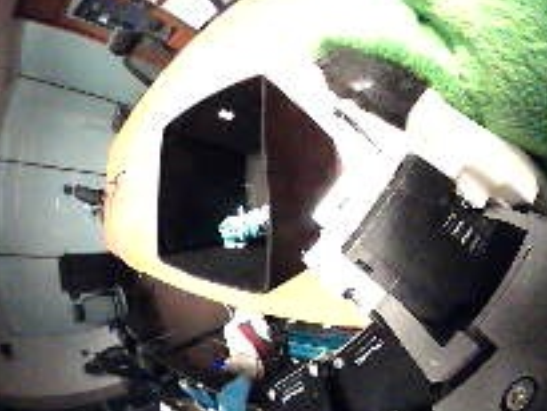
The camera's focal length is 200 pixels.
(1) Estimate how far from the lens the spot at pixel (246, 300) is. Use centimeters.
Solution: roughly 59.7 cm
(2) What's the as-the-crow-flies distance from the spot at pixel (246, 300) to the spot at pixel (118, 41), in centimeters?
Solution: roughly 188.1 cm
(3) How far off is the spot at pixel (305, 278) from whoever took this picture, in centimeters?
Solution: roughly 49.1 cm
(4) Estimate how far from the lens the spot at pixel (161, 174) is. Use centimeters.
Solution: roughly 37.3 cm
